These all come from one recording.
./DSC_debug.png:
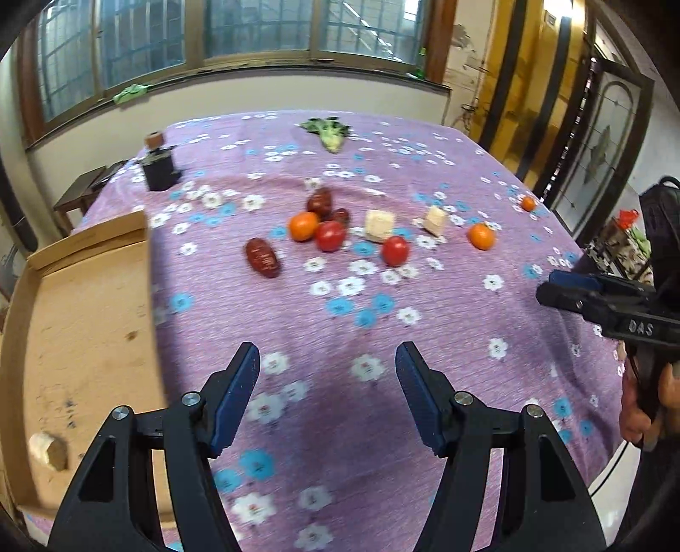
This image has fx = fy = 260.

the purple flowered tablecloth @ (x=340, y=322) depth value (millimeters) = 217
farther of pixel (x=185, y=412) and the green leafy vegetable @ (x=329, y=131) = green leafy vegetable @ (x=329, y=131)
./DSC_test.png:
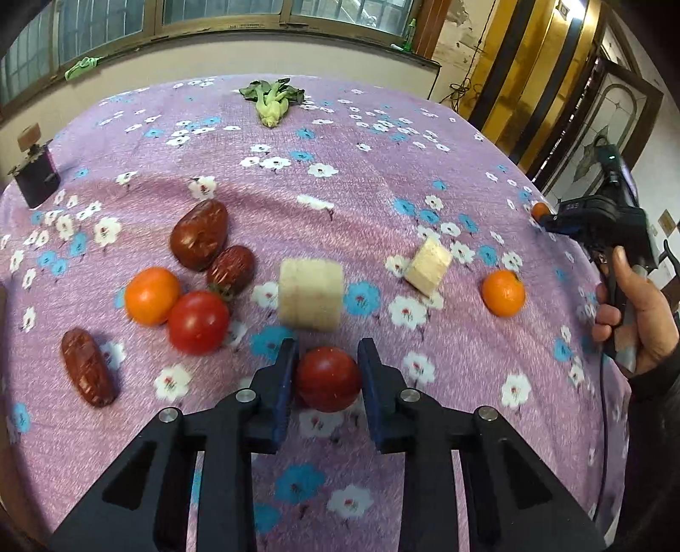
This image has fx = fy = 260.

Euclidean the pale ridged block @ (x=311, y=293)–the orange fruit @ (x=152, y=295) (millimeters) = 77
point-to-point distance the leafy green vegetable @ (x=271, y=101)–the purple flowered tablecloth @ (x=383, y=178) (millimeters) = 181
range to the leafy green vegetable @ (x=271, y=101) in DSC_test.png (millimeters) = 270
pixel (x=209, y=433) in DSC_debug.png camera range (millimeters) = 62
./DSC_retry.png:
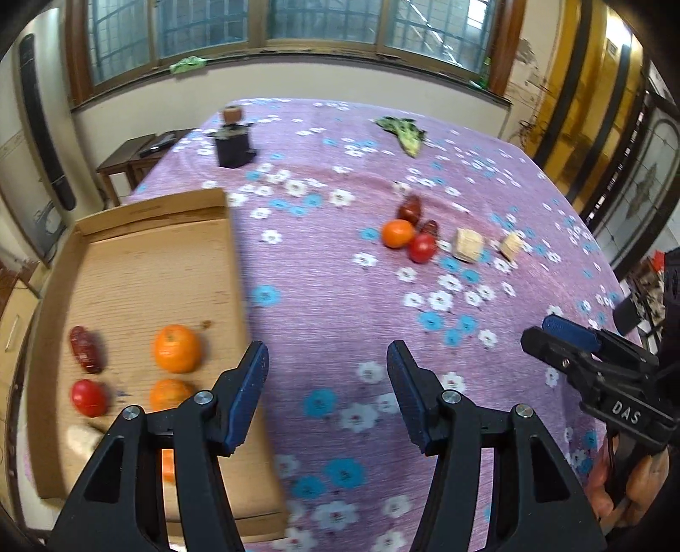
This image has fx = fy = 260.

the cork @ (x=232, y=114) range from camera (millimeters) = 304
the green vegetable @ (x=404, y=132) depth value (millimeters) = 449
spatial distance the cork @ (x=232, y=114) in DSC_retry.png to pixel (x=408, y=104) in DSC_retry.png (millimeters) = 1170
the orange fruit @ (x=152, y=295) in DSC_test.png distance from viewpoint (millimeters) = 104
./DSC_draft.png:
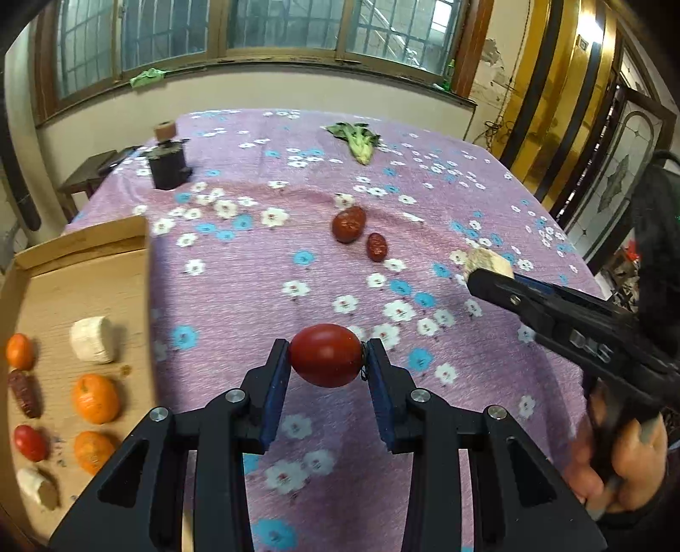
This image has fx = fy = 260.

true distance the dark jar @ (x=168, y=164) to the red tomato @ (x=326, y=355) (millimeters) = 329
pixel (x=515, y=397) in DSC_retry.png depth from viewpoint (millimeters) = 173
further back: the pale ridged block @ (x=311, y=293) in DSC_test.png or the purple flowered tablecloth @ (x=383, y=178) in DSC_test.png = purple flowered tablecloth
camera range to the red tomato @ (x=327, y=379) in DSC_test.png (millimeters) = 96
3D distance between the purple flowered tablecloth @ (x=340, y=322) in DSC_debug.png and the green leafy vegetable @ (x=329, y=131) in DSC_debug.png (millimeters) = 409
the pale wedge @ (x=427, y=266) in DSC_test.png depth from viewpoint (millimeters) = 146
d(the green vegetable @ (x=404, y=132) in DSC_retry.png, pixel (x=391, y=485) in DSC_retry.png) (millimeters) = 548
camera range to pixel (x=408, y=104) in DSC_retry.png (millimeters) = 1089
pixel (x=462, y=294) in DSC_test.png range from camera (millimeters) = 171
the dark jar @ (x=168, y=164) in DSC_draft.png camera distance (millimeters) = 278
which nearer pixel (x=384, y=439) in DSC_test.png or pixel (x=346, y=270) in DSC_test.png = pixel (x=384, y=439) in DSC_test.png
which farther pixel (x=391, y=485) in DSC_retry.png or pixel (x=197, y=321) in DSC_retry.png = pixel (x=197, y=321) in DSC_retry.png
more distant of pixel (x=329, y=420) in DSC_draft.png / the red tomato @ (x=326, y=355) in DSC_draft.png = pixel (x=329, y=420) in DSC_draft.png
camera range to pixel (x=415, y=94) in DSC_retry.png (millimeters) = 1043
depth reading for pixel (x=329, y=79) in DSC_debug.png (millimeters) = 1036
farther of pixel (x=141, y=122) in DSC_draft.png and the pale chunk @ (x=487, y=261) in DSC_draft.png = pixel (x=141, y=122) in DSC_draft.png
